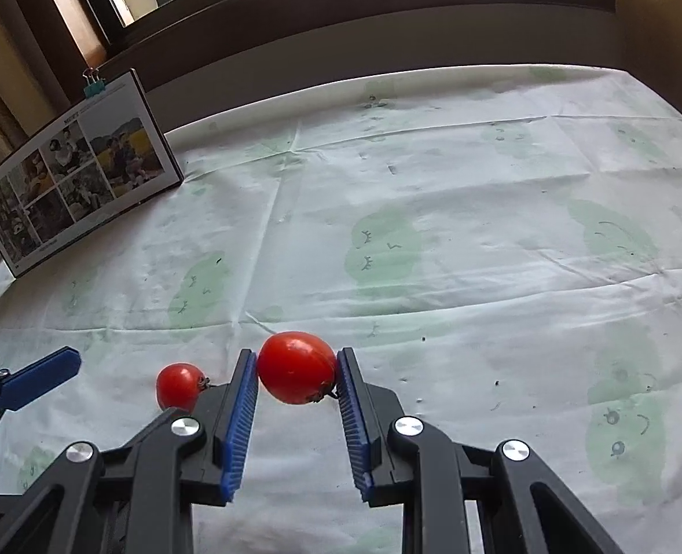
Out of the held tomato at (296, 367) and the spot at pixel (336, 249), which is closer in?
The held tomato at (296, 367) is closer.

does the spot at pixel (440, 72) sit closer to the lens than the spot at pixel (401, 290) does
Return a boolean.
False

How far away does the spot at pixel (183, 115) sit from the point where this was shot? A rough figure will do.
Roughly 26 inches.

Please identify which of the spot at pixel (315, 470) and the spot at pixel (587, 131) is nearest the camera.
The spot at pixel (315, 470) is closer.

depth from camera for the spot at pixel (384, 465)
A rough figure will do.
3 inches from the camera.

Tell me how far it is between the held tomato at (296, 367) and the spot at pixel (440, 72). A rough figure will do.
About 14 inches.

